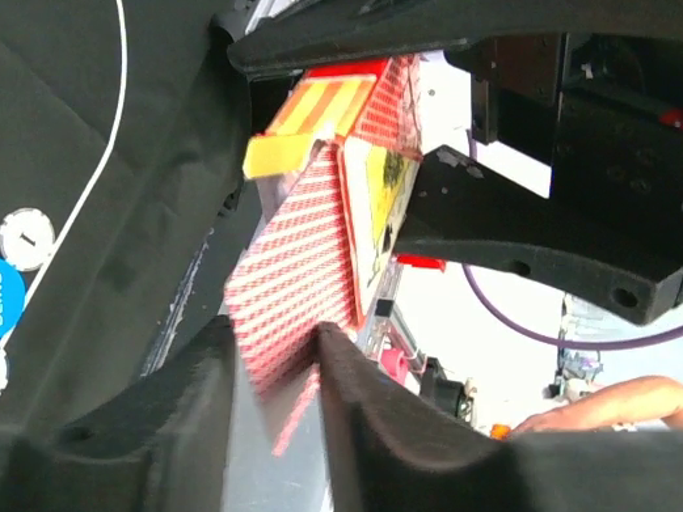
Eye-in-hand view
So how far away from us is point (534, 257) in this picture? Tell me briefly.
Maybe 0.189 meters.

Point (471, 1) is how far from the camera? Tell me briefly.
0.138 meters or so.

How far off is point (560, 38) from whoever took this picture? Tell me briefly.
0.166 meters from the camera.

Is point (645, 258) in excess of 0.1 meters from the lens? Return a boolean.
True

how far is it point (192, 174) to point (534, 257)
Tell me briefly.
0.359 meters or so.

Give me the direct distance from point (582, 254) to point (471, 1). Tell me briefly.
About 0.085 meters apart.

